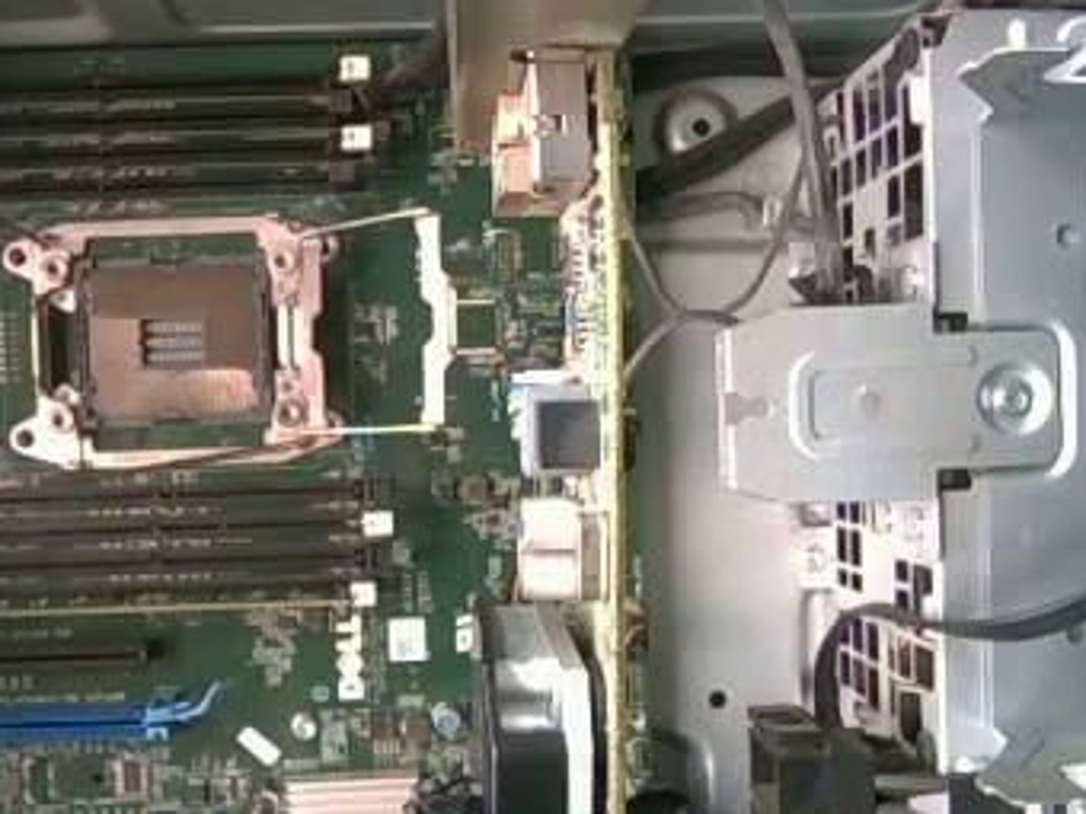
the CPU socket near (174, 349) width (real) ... 9 cm
